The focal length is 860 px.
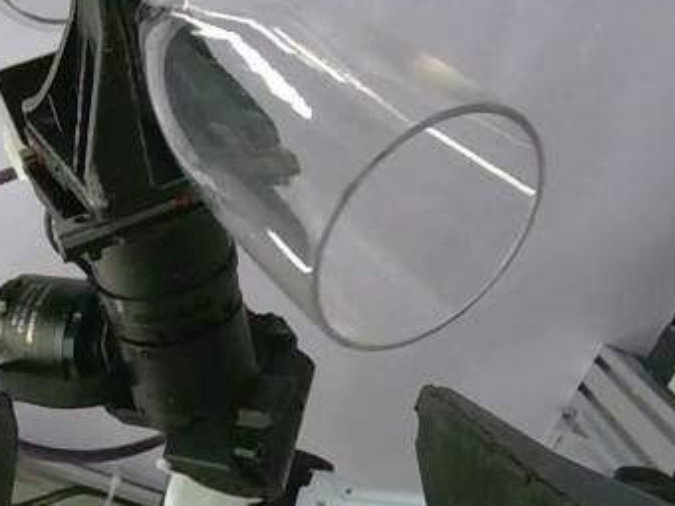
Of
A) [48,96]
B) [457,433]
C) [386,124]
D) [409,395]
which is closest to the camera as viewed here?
[457,433]

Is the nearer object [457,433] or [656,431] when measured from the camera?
[457,433]

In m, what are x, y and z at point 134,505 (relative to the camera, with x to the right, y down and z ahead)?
(-0.192, 0.238, 0.782)

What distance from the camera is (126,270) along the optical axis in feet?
1.034

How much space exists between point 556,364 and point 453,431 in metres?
0.717

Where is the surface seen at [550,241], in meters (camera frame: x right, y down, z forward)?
(0.182, -0.009, 0.782)

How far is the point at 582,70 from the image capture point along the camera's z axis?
2.428 ft

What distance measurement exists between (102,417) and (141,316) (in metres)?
0.468

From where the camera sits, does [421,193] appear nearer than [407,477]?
Yes

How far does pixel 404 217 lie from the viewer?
0.170m

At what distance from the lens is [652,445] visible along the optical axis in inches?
27.45

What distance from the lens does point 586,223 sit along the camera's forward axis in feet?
2.561

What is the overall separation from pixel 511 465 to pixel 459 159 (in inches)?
2.93

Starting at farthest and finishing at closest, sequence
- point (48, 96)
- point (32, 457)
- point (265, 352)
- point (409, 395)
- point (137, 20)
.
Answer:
1. point (409, 395)
2. point (32, 457)
3. point (265, 352)
4. point (48, 96)
5. point (137, 20)

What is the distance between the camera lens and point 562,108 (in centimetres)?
74.7

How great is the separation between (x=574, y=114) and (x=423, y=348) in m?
0.238

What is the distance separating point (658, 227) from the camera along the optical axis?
78.9 centimetres

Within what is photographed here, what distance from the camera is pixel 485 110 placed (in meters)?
0.157

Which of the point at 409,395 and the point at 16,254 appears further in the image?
the point at 409,395

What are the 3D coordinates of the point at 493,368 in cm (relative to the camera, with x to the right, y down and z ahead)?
(14.1, 10.7, 81.5)

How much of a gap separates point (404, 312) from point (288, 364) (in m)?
0.253

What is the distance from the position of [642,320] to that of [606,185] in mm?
131

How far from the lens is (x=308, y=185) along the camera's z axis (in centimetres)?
15.5
